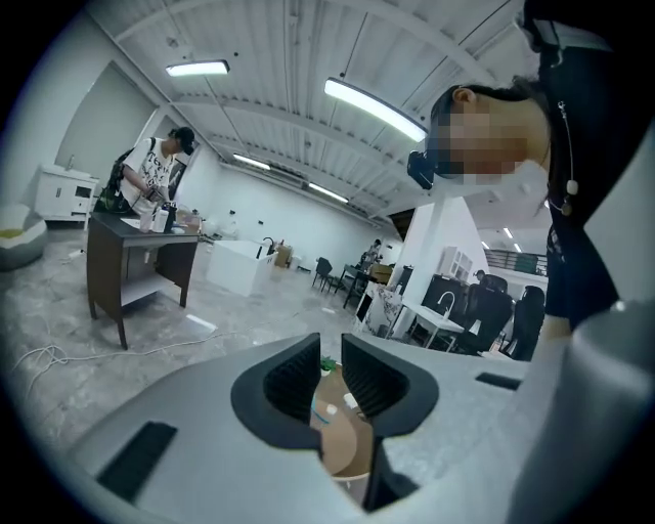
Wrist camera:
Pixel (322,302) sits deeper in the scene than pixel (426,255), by 89 centimetres.
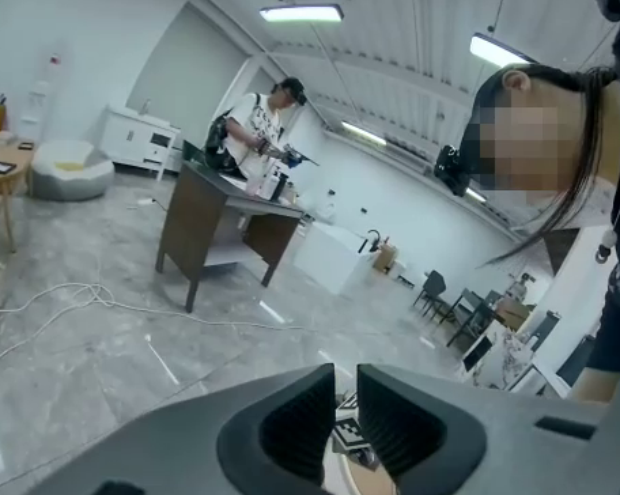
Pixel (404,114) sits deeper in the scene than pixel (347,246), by 81 centimetres.
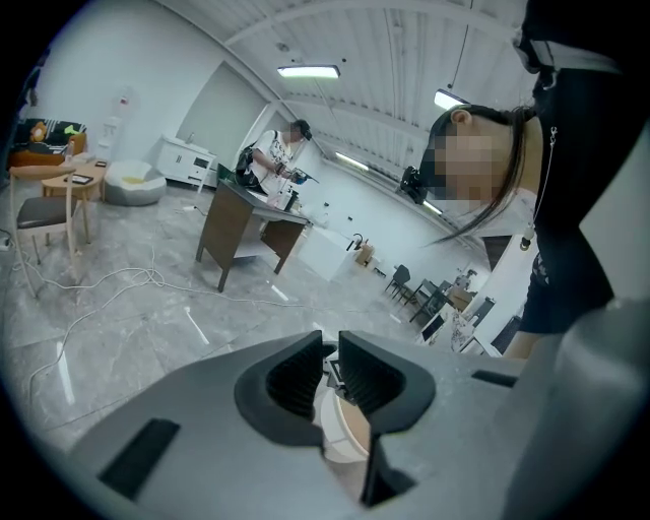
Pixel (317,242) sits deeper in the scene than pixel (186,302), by 156 centimetres.
